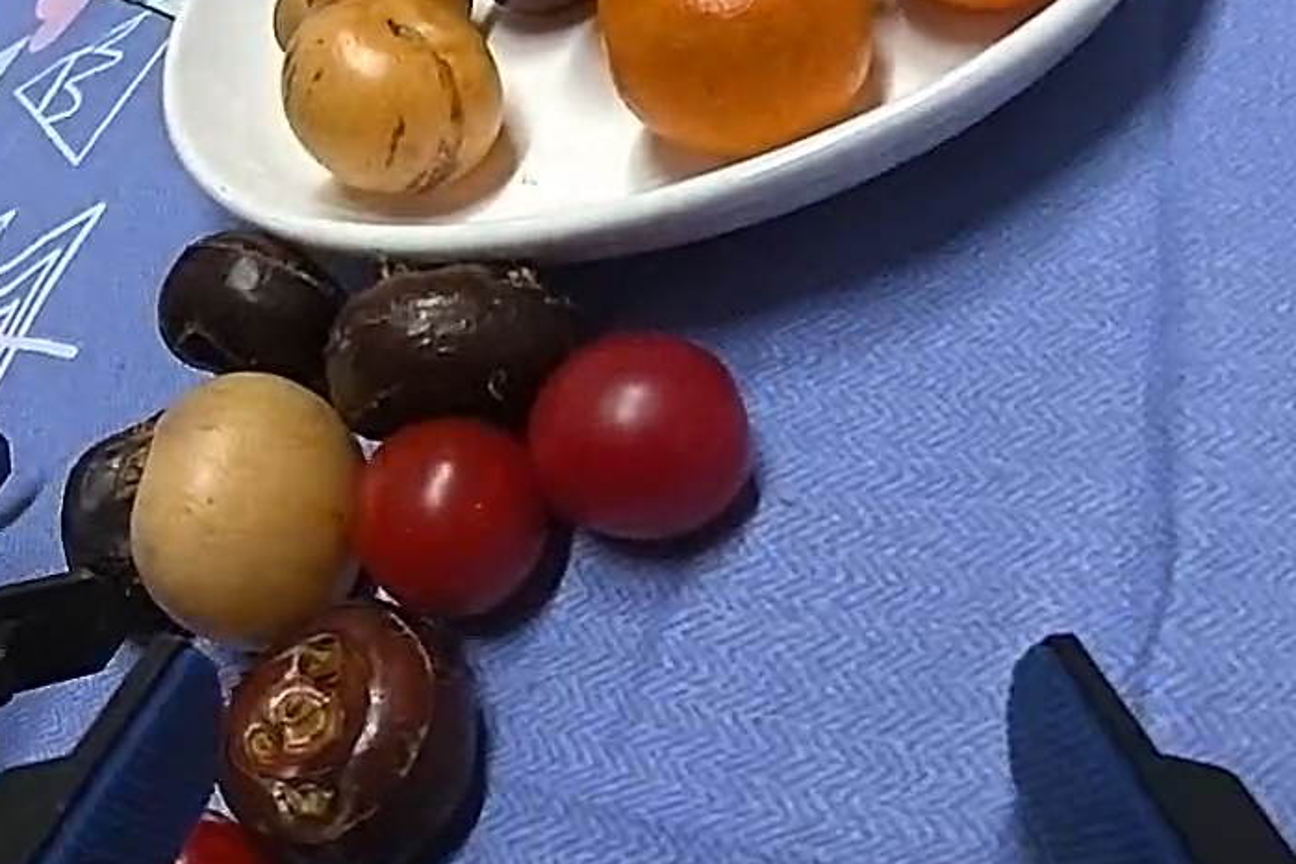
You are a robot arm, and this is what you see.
I'm wondering how far the white oval plate near (571, 149) is from the red tomato near (633, 432). Answer in m.
around 0.087 metres
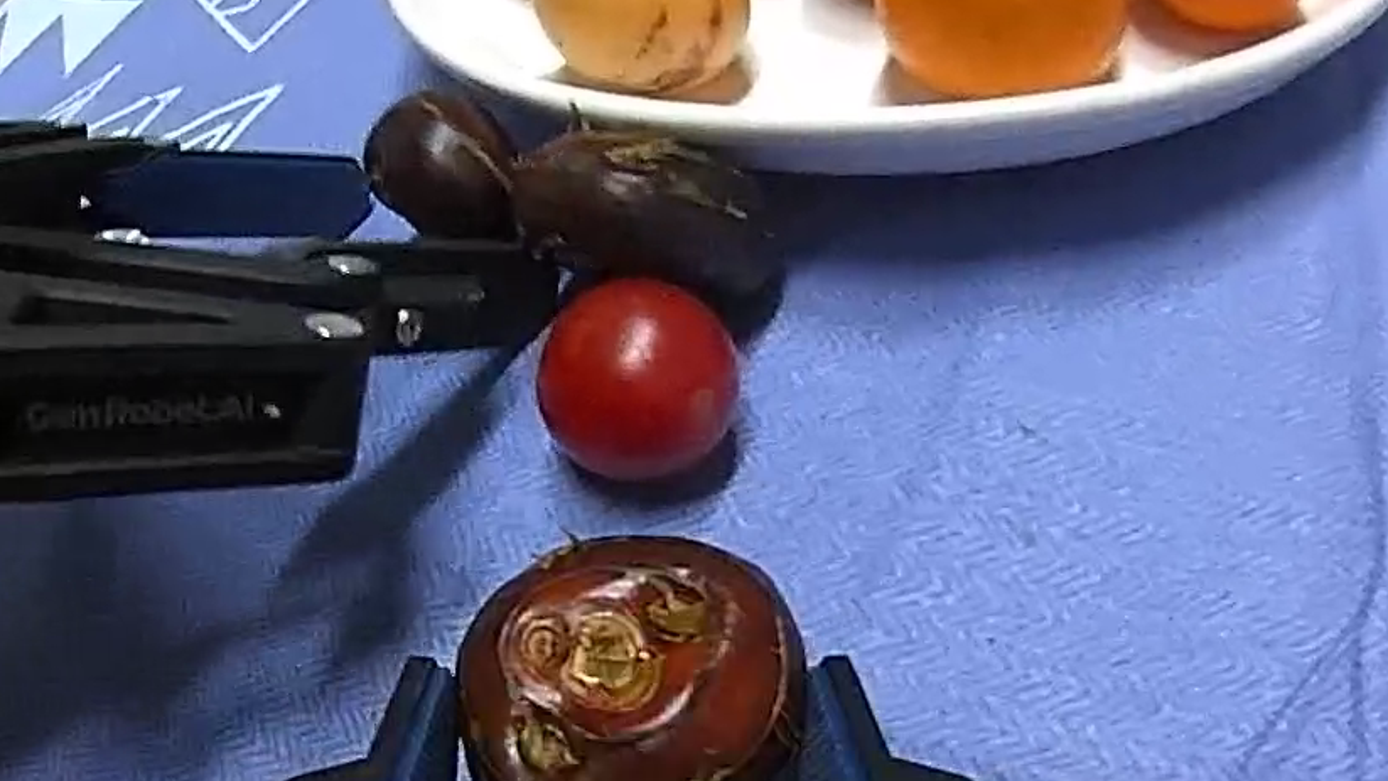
I'm wondering how far the white plate near (850, 130) is from the red cherry tomato near (634, 375). Answer in m.
around 0.049 metres
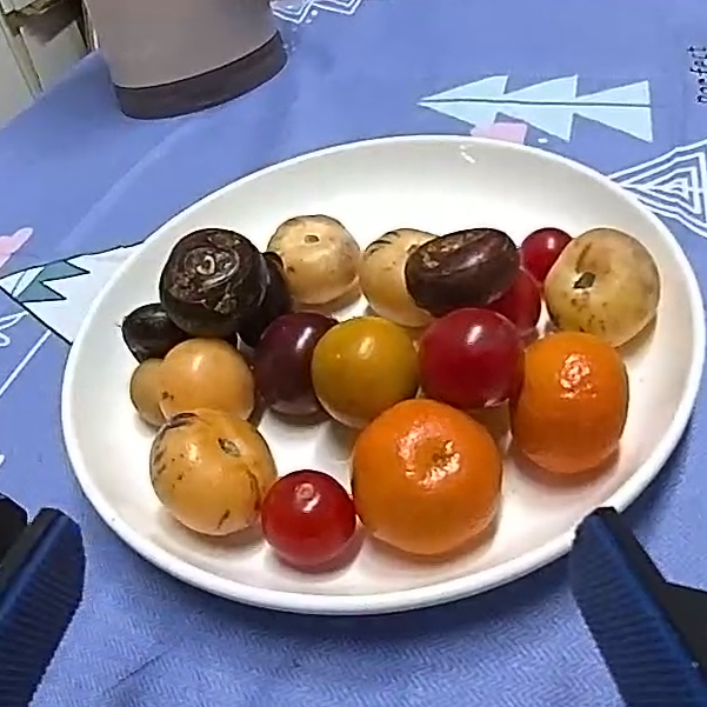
I'm wondering how far the white plate near (438, 184) is from the dark fruit near (464, 269). Answer in m.
around 0.130 metres
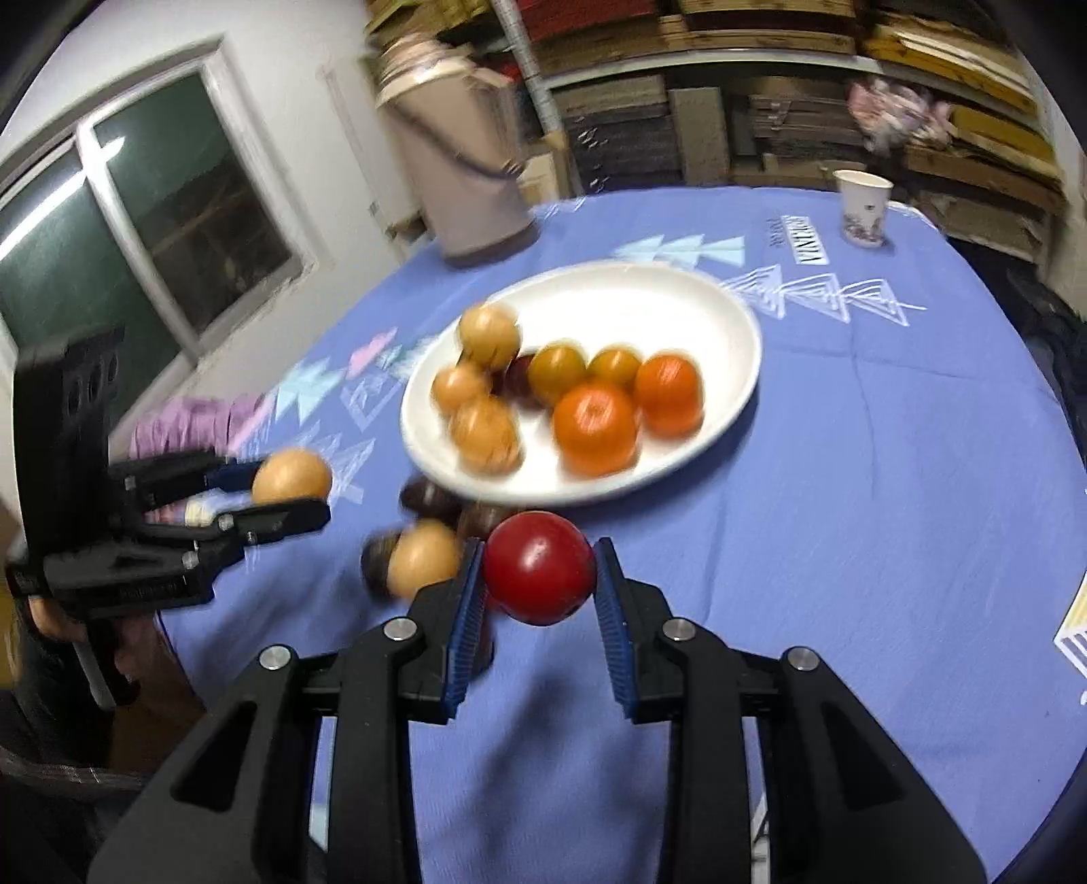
I'm wondering how far the small paper cup near (866, 234) is from the red tomato near (537, 559). Answer in m.
around 0.523 metres
